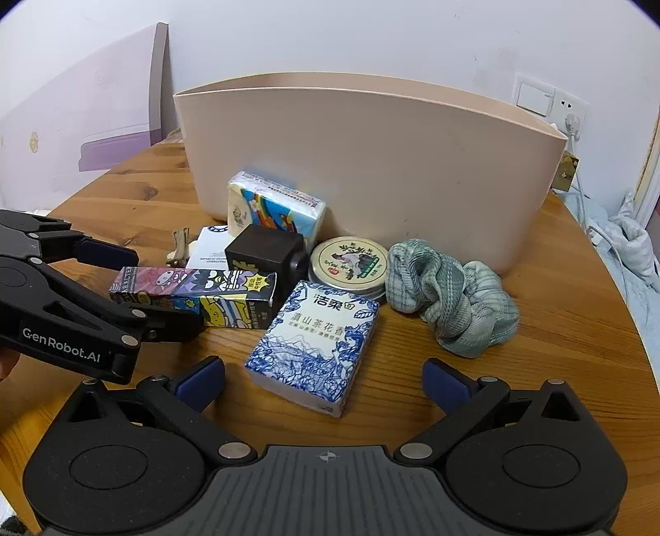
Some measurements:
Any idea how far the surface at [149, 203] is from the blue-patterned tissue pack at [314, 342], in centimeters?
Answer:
around 28.2 cm
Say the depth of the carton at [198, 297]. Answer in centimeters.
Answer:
around 16.2 cm
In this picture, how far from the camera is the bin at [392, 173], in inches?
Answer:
around 6.7 in
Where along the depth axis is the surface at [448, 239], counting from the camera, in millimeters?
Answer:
around 192 mm
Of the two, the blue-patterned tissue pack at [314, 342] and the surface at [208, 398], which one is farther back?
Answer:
the blue-patterned tissue pack at [314, 342]
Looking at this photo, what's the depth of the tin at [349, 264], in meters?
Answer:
around 0.190 m
